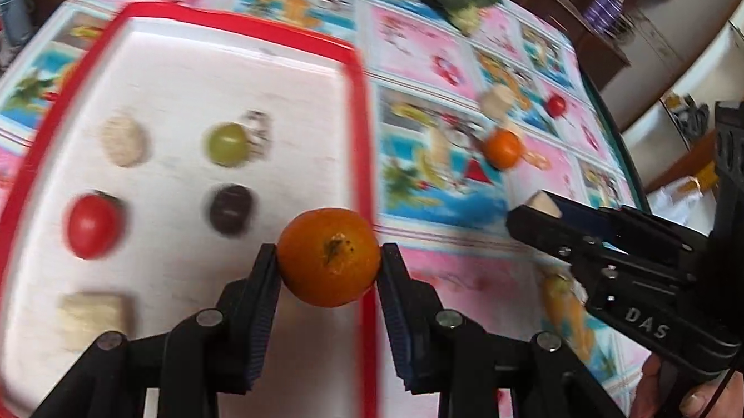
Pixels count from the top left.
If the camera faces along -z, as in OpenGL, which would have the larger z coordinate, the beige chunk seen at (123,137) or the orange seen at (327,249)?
the orange
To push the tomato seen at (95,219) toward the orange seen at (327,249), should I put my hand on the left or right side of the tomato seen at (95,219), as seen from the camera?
left
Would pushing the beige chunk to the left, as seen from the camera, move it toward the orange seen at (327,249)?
no
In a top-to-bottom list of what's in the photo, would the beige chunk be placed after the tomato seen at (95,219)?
no
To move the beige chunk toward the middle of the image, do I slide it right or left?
right
